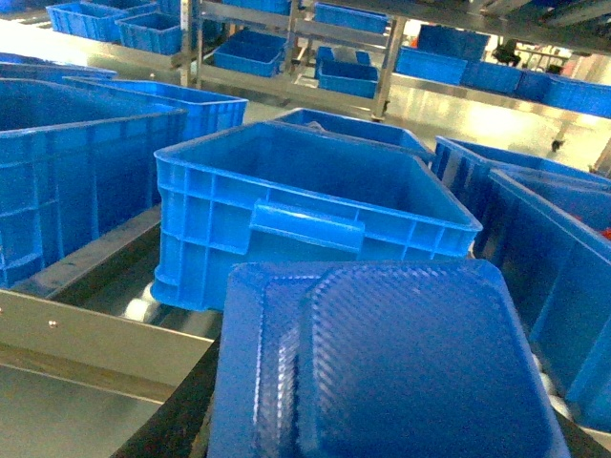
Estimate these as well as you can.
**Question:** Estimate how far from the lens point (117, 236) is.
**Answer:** It's about 50.0 cm away.

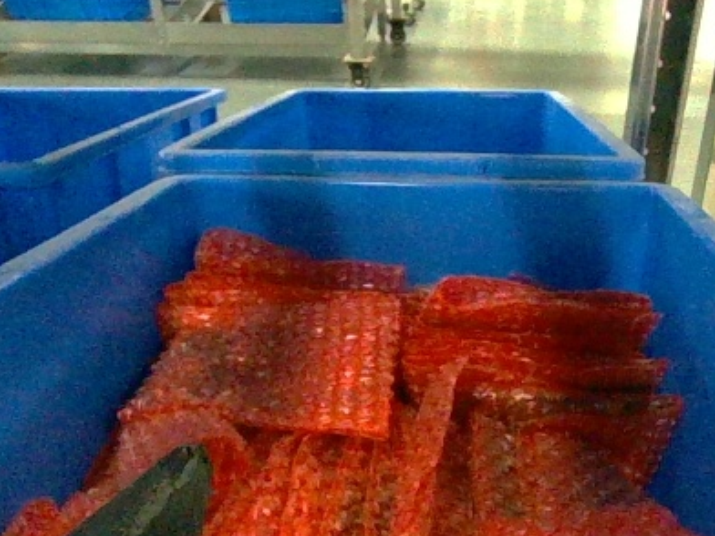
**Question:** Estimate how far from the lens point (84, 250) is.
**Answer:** It's about 39.0 cm away.

